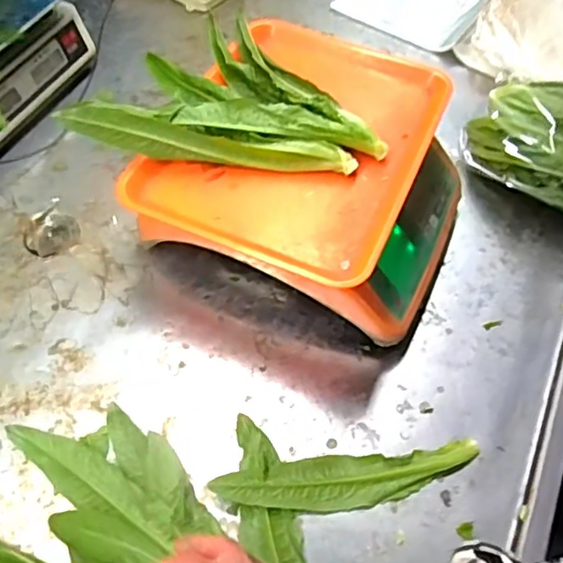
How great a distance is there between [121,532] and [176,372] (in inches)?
5.75

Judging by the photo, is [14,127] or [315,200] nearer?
[315,200]

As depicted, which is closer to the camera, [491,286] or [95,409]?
[95,409]

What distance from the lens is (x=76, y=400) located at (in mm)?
535

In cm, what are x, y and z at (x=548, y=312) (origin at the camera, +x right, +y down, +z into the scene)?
(27.2, 3.2, 59.8)

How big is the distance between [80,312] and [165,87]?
0.23m

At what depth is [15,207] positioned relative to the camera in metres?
0.64

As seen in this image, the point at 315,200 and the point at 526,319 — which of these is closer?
the point at 315,200

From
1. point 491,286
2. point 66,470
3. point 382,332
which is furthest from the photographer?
point 491,286

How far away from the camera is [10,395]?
1.754 feet

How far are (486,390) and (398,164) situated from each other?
22.7 centimetres

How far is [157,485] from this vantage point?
0.48 metres

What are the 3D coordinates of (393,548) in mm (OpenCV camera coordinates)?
(91, 217, 479)

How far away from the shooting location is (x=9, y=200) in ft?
2.12

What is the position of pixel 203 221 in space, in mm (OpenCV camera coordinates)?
(-67, -52, 509)

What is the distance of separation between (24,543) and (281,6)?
0.76 meters

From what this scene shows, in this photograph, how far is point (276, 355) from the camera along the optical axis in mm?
567

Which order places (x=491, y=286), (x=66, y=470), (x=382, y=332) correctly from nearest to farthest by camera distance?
(x=66, y=470)
(x=382, y=332)
(x=491, y=286)

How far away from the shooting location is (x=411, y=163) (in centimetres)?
54.6

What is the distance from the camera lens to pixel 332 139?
528 mm

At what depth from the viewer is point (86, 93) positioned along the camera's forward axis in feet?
2.40

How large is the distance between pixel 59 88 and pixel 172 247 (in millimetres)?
274

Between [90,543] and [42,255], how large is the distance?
11.61 inches
